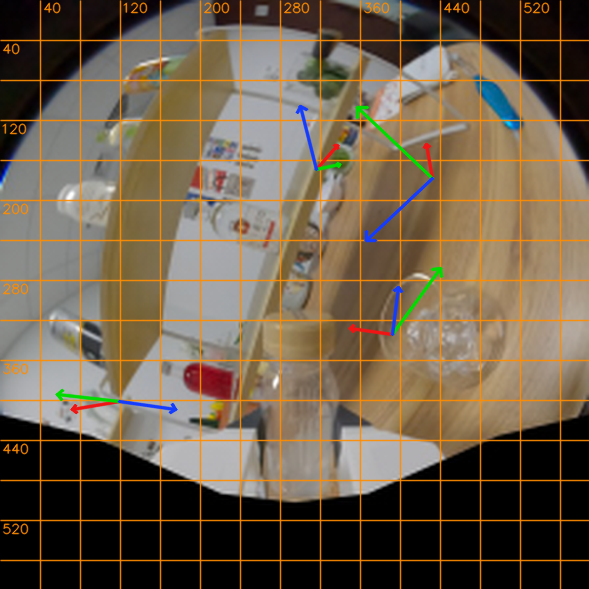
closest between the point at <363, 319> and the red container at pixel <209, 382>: The red container at pixel <209, 382>.
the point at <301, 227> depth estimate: 17.9 centimetres.
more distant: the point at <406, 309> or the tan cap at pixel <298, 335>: The point at <406, 309>.
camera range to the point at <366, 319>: 32.8 centimetres.
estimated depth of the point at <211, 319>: 209.4 centimetres.
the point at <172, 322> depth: 178.6 centimetres.
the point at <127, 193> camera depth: 15.5 centimetres.
